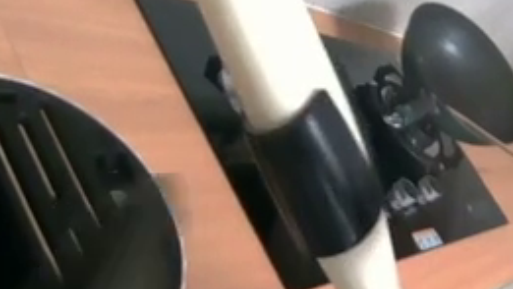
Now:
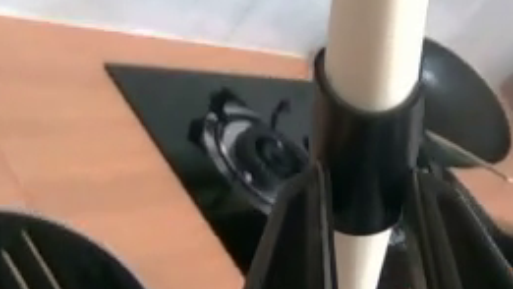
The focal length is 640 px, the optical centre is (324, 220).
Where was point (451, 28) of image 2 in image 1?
[479, 4]
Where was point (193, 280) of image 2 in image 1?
[196, 211]
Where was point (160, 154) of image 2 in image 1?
[176, 83]
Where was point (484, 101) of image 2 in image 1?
[505, 82]
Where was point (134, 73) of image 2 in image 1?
[161, 0]
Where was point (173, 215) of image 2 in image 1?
[183, 145]
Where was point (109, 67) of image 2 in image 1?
out of view
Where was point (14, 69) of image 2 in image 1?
out of view
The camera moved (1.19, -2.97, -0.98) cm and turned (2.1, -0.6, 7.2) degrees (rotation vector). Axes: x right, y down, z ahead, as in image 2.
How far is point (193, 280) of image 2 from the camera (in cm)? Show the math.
In image 1: (196, 211)
Lens distortion: small
Corrected for the turn = (196, 211) rotated by (-2.1, 0.6, -7.2) degrees = (204, 250)
Disparity in y = 250 - 280 = -30 px
Pixels from centre = 250 - 220 = 30 px
Depth = (focal length · move down - pixels from centre · move ahead) / disparity = (640 · (-2.97) - 30 · (-0.98)) / (-30) = (-1900.8 - (-29.4)) / (-30) = -1871.4 / (-30) = 62.4 cm
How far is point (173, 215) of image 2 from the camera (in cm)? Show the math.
In image 1: (183, 145)
Lens distortion: small
Corrected for the turn = (183, 145) rotated by (-2.1, 0.6, -7.2) degrees = (184, 186)
Disparity in y = 186 - 215 = -29 px
Pixels from centre = 186 - 220 = -34 px
Depth = (focal length · move down - pixels from centre · move ahead) / disparity = (640 · (-2.97) - (-34) · (-0.98)) / (-29) = (-1900.8 - 33.32) / (-29) = -1934.12 / (-29) = 66.7 cm
